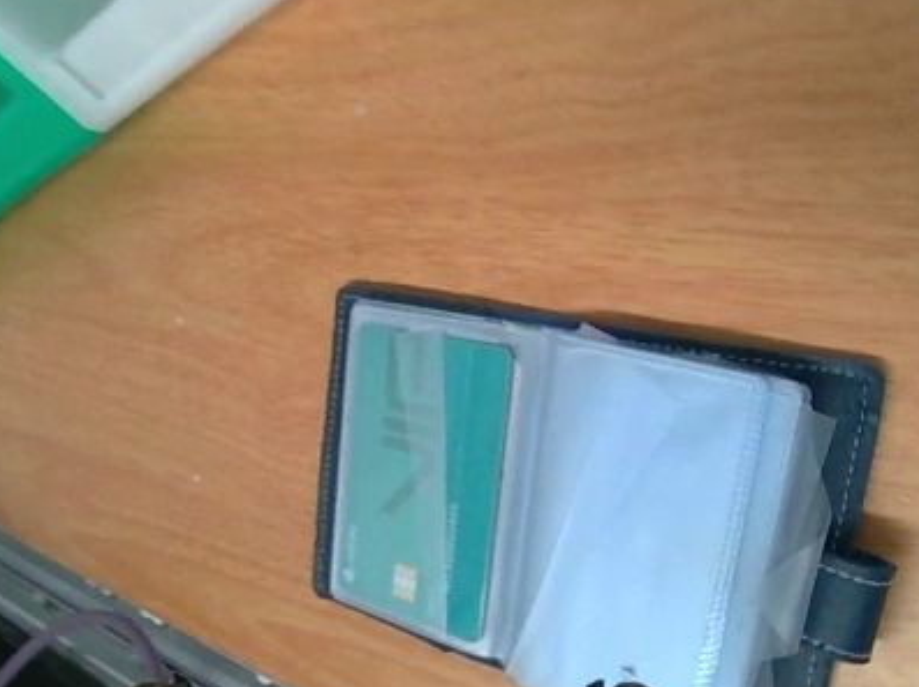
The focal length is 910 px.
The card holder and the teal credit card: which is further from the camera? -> The teal credit card.
